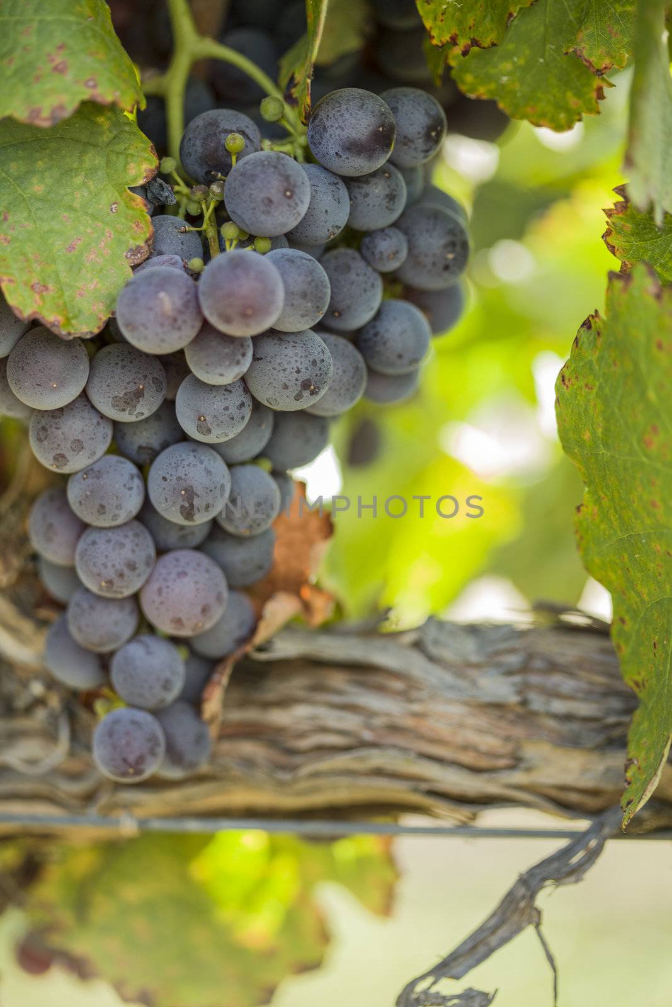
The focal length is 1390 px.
From this photo, how wide is the purple grape at (159, 310) (millimeters)? No need to be exact. Return JSON.
=> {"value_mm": 14}
The leaf with brown spot at (280, 591) and the purple grape at (159, 310): which one is nearer to the camera? Return JSON.
=> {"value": "purple grape"}
